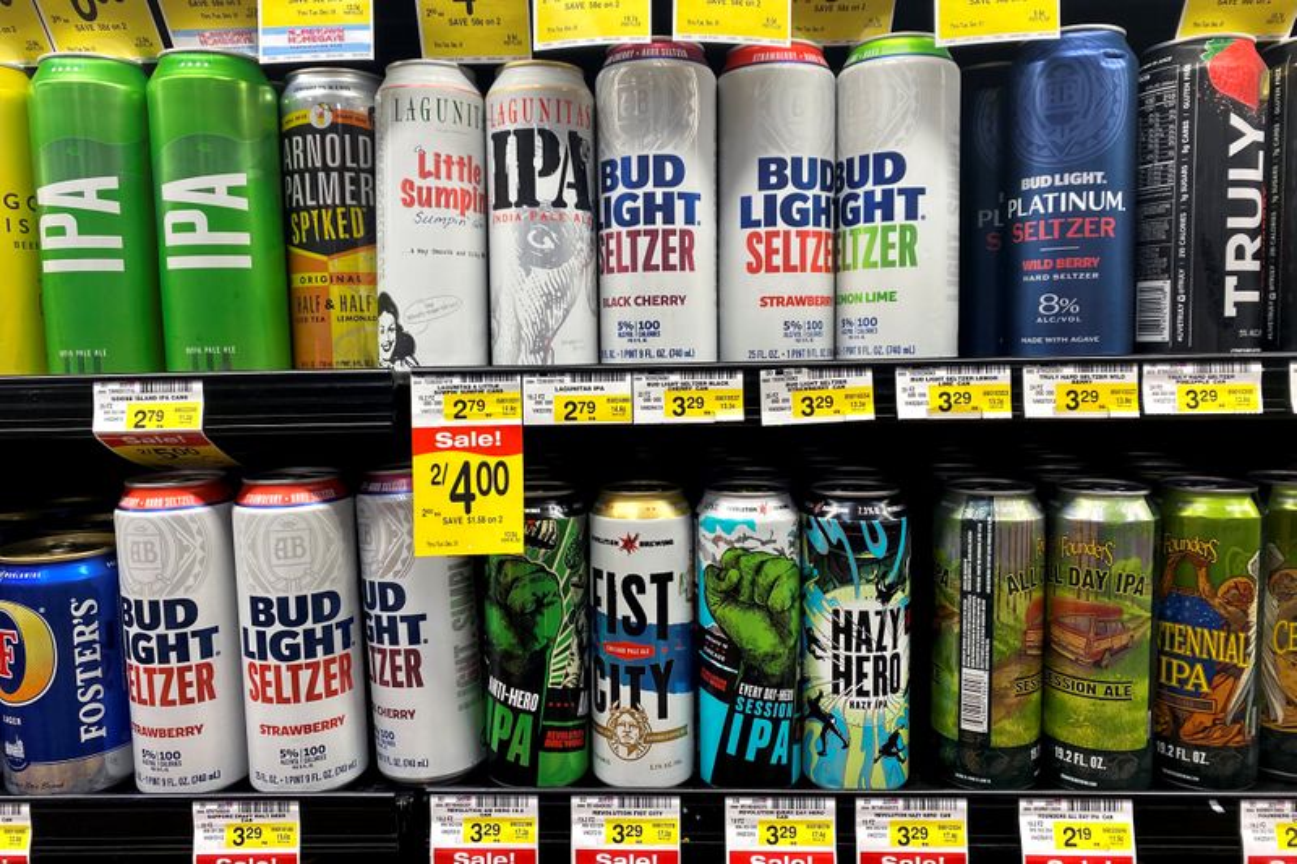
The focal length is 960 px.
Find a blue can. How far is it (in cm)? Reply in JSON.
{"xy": [1072, 196], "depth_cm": 58.5}
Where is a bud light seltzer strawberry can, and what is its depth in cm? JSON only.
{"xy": [299, 631], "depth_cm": 59.4}
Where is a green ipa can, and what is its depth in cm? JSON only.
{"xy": [218, 211], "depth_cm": 60.0}
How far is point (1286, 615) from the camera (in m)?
0.588
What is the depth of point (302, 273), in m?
0.632
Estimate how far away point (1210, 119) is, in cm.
58.9
